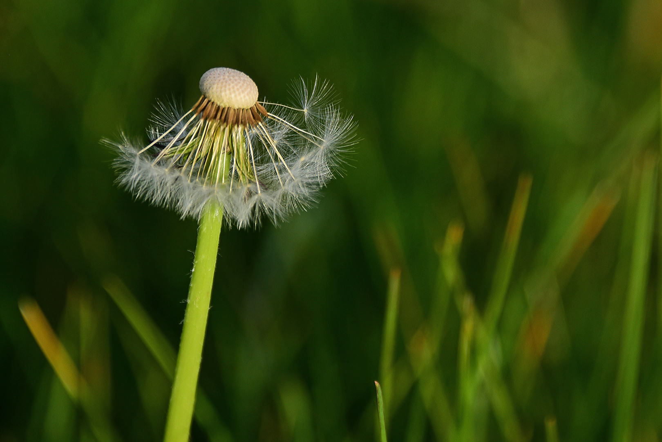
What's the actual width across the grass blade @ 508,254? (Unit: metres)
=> 0.003 metres
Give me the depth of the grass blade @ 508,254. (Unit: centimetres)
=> 17.7 centimetres
